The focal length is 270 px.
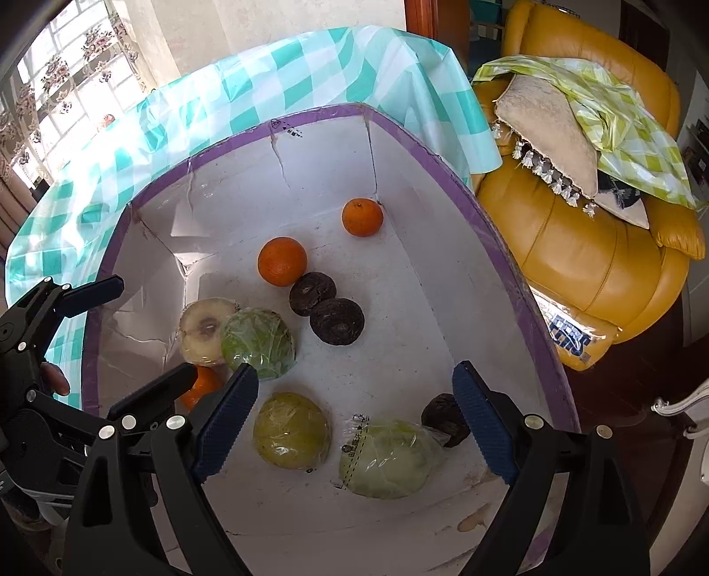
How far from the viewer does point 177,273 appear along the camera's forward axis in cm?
25.6

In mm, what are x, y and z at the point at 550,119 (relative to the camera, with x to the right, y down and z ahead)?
(445, -401, 410)

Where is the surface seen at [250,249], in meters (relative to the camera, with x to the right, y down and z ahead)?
(-0.113, -0.048, 0.274)

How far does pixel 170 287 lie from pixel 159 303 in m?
0.029

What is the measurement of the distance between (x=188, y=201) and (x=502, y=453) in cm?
29.3

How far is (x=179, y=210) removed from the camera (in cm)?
22.1

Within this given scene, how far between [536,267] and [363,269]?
0.581 meters

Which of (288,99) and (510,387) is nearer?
(510,387)

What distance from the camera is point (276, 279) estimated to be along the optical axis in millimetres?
224

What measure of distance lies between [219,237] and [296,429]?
0.213 meters

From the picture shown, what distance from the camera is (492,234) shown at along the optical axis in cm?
11.2

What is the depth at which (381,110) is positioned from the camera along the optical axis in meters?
0.207

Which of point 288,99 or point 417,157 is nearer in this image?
point 417,157

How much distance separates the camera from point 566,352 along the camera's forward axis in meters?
0.602

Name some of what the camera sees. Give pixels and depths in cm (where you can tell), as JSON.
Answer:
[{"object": "wrapped cut pale fruit", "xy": [204, 330], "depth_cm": 20.1}, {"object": "yellow armchair", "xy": [597, 247]}, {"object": "wrapped green fruit", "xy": [258, 343], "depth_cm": 17.9}]

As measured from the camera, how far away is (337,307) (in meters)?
0.198

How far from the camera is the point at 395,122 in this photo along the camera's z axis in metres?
0.161

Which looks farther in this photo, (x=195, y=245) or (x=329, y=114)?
(x=195, y=245)
